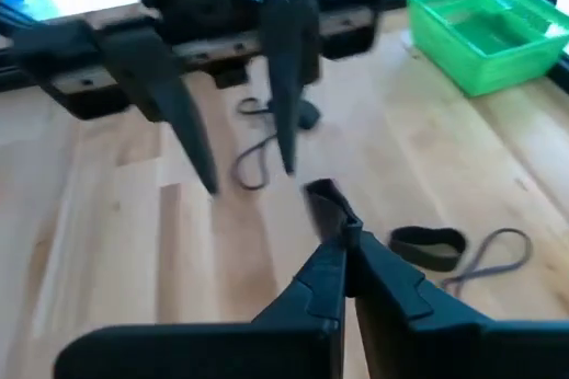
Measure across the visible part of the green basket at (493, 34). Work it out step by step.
Physical size: about 15.1 cm
Edges: (414, 43), (567, 43)
Size in pixels = 567 - 414 = 153 px
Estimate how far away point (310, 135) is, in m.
0.347
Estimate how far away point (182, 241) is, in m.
0.285
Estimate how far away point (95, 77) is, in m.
0.181
